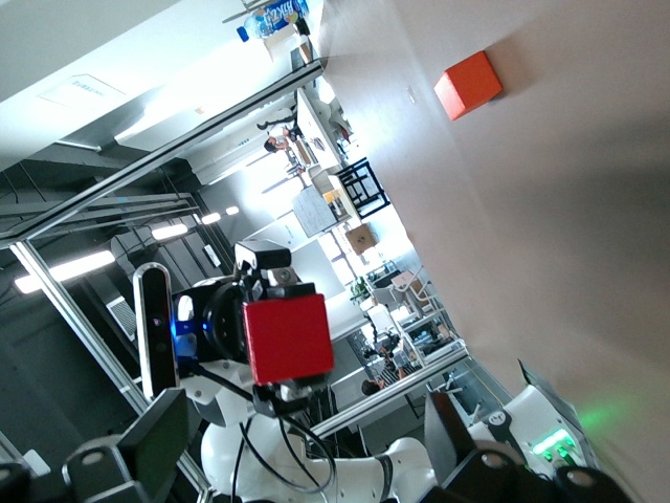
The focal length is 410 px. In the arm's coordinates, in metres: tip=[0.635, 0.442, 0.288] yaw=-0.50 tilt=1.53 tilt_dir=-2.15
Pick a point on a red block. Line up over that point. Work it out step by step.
Red block: pixel (466, 84)
Spot straight below the gripper: right of the picture
Offset right in the picture ≈ -0.132 m
Offset up in the picture ≈ -0.283 m
Picture right, in the arm's axes = (cos(yaw), sin(yaw)) = (cos(-0.50), sin(-0.50)) = (0.878, -0.479)
Picture up, in the arm's axes = (-sin(yaw), cos(yaw)) = (0.479, 0.878)
Move = offset right * picture right + offset up * picture up = -0.132 * (0.878, -0.479) + (-0.283) * (0.479, 0.878) = (-0.251, -0.185) m
Target = tip + move = (0.635, 0.442) + (-0.251, -0.185) = (0.384, 0.257) m
Length of the move = sqrt((-0.251)^2 + (-0.185)^2) = 0.312 m
Lined up before the move (within 0.02 m)? 0.312 >= 0.02, so no
